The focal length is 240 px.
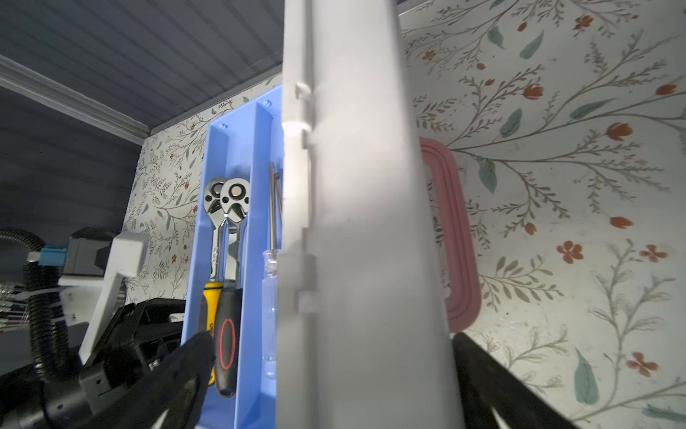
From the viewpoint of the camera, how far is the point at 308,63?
0.335 feet

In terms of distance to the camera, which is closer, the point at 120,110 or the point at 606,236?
the point at 606,236

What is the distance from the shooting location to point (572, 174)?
0.698ft

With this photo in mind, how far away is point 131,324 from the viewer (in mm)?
205

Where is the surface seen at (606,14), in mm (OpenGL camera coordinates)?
(261, 172, -227)

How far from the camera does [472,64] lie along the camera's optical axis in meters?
0.279

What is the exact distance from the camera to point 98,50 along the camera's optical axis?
48.8cm

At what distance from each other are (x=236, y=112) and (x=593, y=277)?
321 mm

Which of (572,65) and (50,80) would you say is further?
(50,80)

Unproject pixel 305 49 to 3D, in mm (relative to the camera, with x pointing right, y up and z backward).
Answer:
(-11, 65, -104)

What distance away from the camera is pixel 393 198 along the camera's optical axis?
0.080 metres

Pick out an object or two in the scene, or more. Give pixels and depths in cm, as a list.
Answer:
- opened white plastic lid (363, 222): 8.0 cm

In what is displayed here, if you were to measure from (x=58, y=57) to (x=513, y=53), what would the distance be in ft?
2.732

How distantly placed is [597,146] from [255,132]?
0.292m

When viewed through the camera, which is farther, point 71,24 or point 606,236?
point 71,24

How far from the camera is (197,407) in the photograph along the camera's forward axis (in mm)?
83

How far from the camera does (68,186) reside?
0.611m
